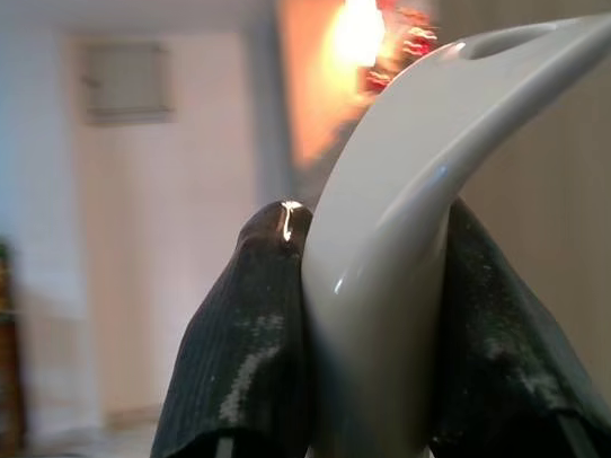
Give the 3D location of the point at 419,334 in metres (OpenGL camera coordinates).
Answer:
(0.015, -0.014, -0.060)

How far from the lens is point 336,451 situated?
0.215 feet

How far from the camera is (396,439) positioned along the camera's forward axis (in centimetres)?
6.4

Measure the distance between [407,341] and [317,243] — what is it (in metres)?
0.018

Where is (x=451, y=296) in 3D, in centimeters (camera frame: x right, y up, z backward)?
(2.0, -0.9, -6.2)

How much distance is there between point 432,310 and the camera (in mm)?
60

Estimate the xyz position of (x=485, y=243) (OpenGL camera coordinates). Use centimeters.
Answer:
(2.7, -0.2, -6.7)

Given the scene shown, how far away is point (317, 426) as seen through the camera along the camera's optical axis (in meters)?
0.065

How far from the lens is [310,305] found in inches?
2.43

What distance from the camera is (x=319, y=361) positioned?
6.2cm

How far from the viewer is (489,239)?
2.72 inches

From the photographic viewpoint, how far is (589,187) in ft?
2.600

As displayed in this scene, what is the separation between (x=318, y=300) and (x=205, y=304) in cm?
1.6

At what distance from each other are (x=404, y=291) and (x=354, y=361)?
0.011m

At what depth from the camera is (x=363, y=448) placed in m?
0.064
